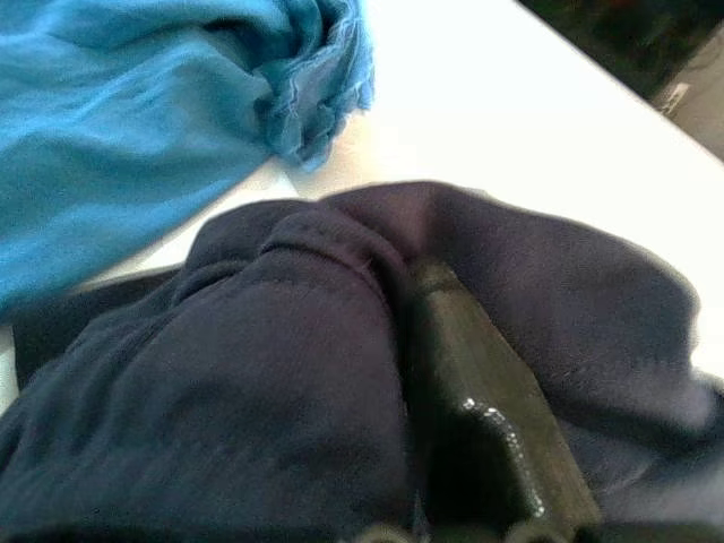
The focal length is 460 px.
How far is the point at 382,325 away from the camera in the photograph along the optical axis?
0.235ft

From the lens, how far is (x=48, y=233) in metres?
0.15

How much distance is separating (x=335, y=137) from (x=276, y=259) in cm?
16.1

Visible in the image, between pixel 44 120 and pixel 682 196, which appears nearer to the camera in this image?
pixel 44 120

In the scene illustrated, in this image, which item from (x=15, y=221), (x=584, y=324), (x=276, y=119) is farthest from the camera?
(x=276, y=119)

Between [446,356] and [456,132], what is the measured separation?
258 mm

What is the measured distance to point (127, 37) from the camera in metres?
0.18

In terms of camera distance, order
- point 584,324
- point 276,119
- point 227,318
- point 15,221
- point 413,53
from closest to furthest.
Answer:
point 227,318
point 584,324
point 15,221
point 276,119
point 413,53

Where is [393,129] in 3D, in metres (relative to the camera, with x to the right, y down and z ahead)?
(0.018, -0.081, 0.268)

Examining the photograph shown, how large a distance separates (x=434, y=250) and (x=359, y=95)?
6.13 inches

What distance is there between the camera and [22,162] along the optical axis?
0.15 meters

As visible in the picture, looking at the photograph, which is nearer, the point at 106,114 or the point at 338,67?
the point at 106,114

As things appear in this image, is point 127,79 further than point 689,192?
No

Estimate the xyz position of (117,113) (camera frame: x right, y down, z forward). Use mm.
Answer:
(-91, -57, 170)

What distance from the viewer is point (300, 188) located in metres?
0.21

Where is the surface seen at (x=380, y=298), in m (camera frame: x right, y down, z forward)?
(0.003, 0.005, 0.077)

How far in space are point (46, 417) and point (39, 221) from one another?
0.374 ft

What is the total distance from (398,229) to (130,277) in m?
0.12

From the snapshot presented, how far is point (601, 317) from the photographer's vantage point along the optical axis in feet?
0.30

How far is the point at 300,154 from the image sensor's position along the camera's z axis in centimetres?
21.4

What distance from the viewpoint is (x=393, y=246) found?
92mm

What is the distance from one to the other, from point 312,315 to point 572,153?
1.136 feet

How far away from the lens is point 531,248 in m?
0.10
